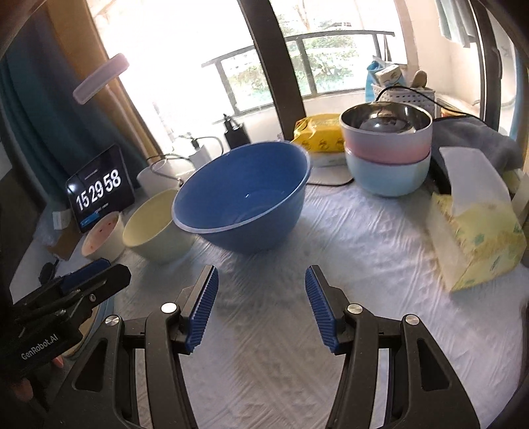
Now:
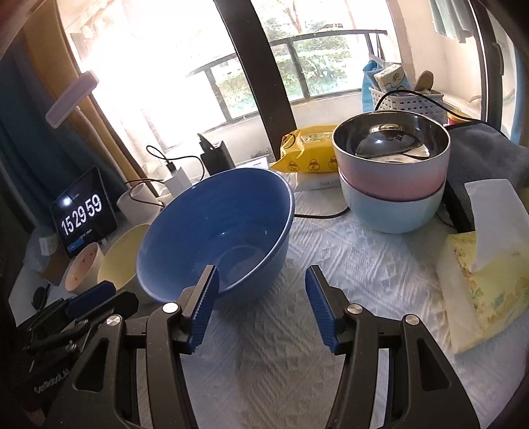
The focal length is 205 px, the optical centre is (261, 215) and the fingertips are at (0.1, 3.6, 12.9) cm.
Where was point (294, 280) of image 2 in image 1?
[308, 232]
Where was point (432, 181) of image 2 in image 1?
[420, 148]
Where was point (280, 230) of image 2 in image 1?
[295, 186]
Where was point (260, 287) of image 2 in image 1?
[276, 236]
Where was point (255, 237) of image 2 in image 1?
[272, 199]
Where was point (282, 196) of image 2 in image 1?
[300, 162]
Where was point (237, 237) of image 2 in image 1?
[256, 200]
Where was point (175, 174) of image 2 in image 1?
[199, 150]
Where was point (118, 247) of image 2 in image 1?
[144, 211]
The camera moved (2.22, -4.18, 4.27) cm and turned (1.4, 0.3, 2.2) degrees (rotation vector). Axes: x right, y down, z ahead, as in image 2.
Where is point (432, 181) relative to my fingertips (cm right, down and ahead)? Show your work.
Same point in image 1: (420, 148)
Lens distortion: too large to triangulate
Depth by eye ≈ 11.7 cm
Right of the camera ≈ 13.5 cm
Down from the camera ≈ -2.7 cm
From the fingertips = (right, down, depth) - fingertips = (13.5, -2.7, 11.7) - (0.1, 3.6, 12.9) = (13.4, -6.3, -1.2) cm
Between the fingers? no
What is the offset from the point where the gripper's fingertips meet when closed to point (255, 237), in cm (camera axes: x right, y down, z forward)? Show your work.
Same point in image 1: (272, 199)
Lens distortion: small
Corrected for the turn = (272, 199) rotated by (-1.4, -0.3, -2.2) degrees = (270, 204)
Shift in y = 204 - 237 = -33 px
Pixels from centre = 204 - 215 = -11 px
Depth = (focal length · move down - pixels from centre · move ahead) / shift = (205 · (-4.18) - (-11) · 4.27) / (-33) = (-856.9 - (-46.97)) / (-33) = -809.93 / (-33) = 24.5 cm
Right of the camera = (x - centre x) · depth / focal length = (255 - 261) · 24.5 / 205 = -0.7 cm
Down from the camera = (y - centre y) · depth / focal length = (237 - 215) · 24.5 / 205 = 2.6 cm
From the fingertips = (right, down, depth) - fingertips = (-0.7, 2.6, 24.5) - (0.1, 3.6, 12.9) = (-0.8, -1.0, 11.6) cm
Between the fingers? no
